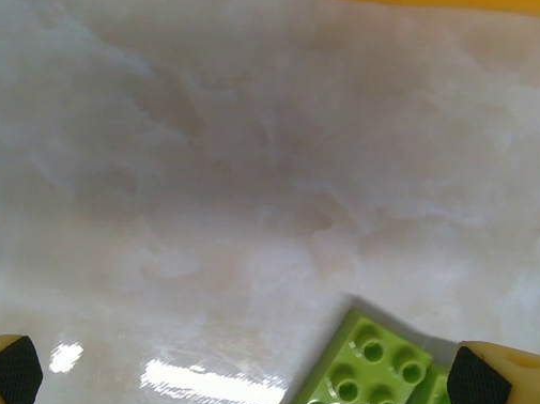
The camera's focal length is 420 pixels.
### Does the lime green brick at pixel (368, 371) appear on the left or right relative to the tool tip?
right

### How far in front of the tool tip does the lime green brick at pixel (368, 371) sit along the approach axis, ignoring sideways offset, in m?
around 0.036 meters

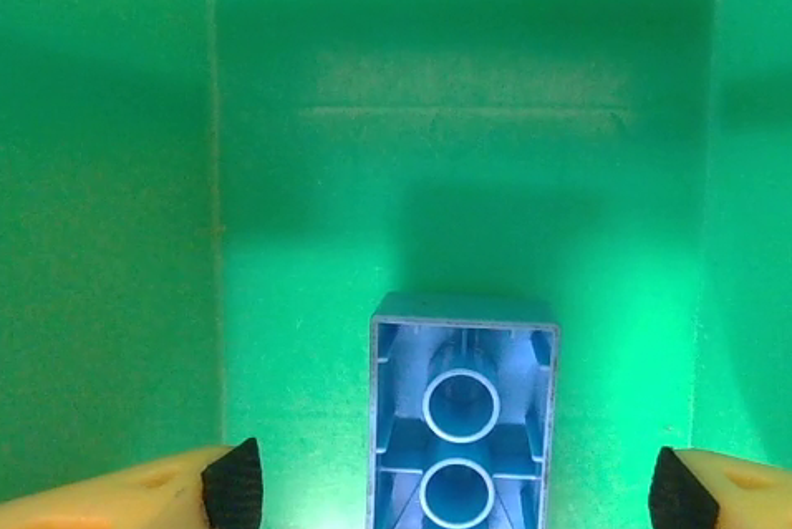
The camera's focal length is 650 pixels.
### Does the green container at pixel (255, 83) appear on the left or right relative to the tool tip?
left

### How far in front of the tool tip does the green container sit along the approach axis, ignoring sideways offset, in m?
around 0.067 meters

